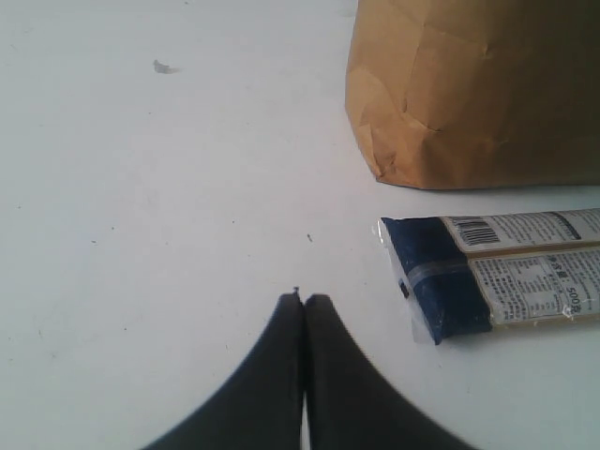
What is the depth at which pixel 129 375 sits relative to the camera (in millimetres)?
241

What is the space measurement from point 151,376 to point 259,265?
93mm

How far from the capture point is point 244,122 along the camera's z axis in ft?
1.42

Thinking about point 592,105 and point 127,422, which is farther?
point 592,105

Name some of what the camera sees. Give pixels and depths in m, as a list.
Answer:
- noodle pack (487, 276): 0.271 m
- bag (477, 93): 0.297 m

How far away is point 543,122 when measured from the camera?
0.32 metres

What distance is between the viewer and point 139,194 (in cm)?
34.6

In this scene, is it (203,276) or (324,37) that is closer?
(203,276)

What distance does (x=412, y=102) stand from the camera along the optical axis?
329mm

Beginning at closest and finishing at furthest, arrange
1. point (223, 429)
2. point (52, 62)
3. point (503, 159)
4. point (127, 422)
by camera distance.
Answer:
point (223, 429)
point (127, 422)
point (503, 159)
point (52, 62)

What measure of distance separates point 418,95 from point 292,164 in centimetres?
11.9

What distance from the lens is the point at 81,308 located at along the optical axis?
0.27m

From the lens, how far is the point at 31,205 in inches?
12.90

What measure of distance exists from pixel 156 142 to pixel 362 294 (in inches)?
8.74

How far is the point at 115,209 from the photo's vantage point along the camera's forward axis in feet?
1.09

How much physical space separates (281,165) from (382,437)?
33.3cm

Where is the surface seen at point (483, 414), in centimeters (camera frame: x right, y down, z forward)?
(9.5, 10.8, 23.9)

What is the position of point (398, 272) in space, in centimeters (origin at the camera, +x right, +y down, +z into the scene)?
(6.4, 4.3, 29.5)
